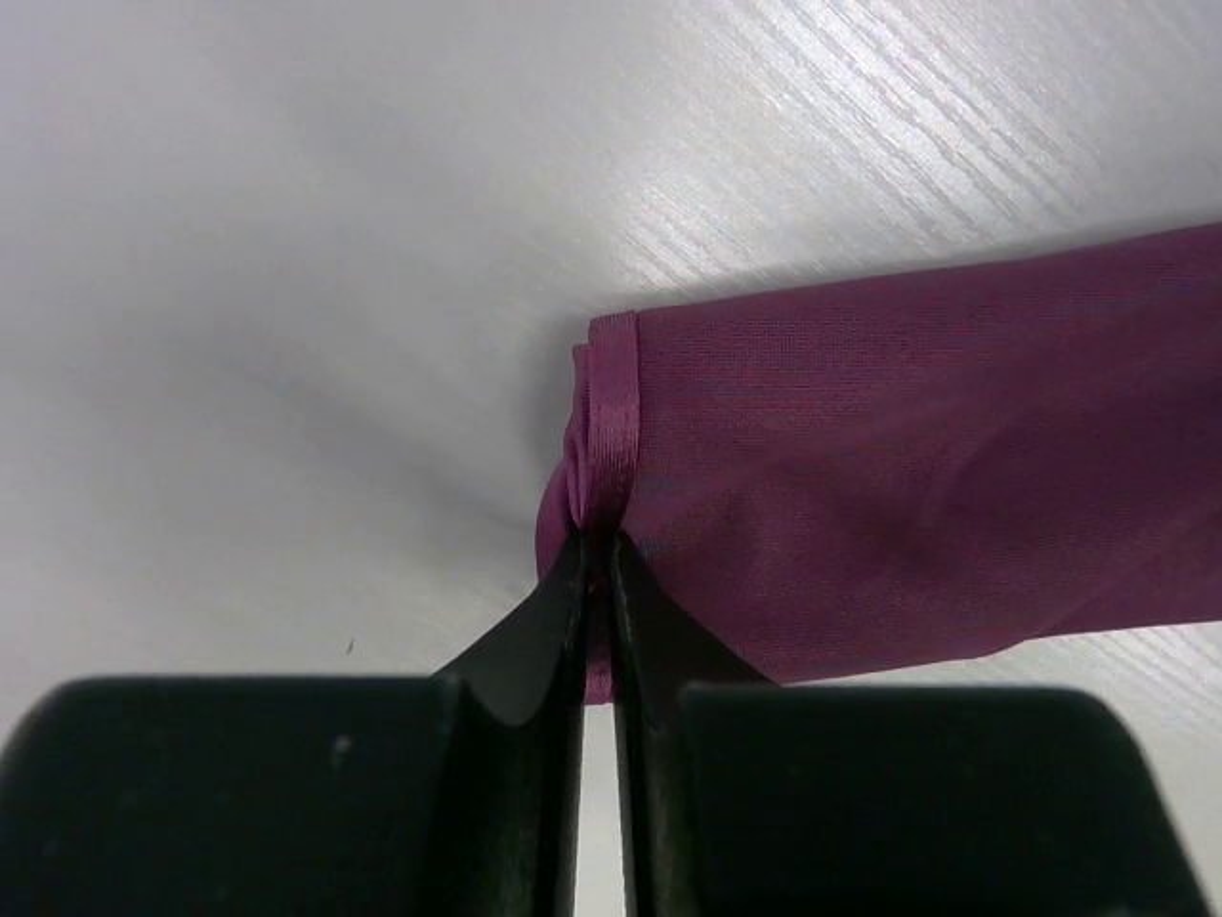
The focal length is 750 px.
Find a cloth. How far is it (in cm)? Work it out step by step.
Location: (951, 463)
Edges: (862, 280), (920, 661)
Span in the image = √((920 − 862)² + (661 − 280)²) = 385 px
True span ≈ 7.9 cm
Distance = focal length × true span / span in the image = 750 × 7.9 / 385 = 15.4 cm
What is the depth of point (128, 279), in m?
0.128
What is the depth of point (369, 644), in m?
0.157
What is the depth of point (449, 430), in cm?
14.3
